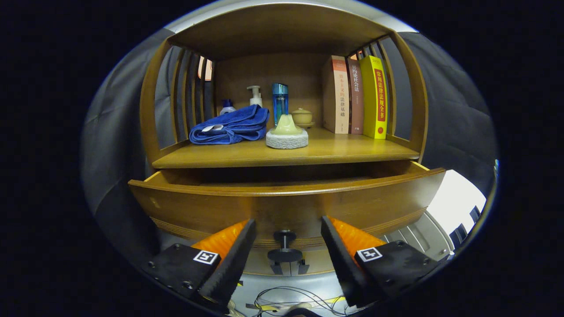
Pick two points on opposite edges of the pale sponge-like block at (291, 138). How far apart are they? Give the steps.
Physical size ~ 7.5 cm
Endpoints: (265, 138), (308, 139)
Size in the image = sqrt((308 - 265)**2 + (139 - 138)**2) = 43 px
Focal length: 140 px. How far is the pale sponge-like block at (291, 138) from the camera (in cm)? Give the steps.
Depth = focal length * physical size / size in the image = 140 * 7.5 / 43 = 24.4 cm
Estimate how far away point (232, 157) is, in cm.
21.6
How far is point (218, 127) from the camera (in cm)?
30.1
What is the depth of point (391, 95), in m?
0.252
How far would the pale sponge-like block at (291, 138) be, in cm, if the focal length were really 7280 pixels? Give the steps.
Depth = focal length * physical size / size in the image = 7280 * 7.5 / 43 = 1269.8 cm
